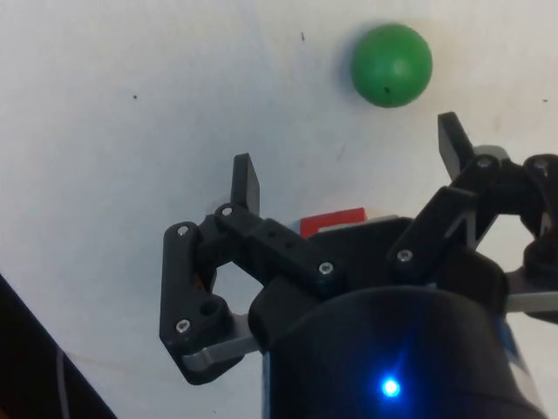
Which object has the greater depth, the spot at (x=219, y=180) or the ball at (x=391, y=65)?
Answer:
Looks like the spot at (x=219, y=180).
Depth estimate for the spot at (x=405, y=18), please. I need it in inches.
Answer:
The spot at (x=405, y=18) sits about 11.6 in away.
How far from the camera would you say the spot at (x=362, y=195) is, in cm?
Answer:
The camera is 38.3 cm from the spot at (x=362, y=195).
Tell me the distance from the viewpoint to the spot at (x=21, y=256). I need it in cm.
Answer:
45.0 cm from the camera.
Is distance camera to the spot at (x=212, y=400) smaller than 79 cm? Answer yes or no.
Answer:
yes
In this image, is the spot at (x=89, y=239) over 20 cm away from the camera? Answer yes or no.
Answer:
yes
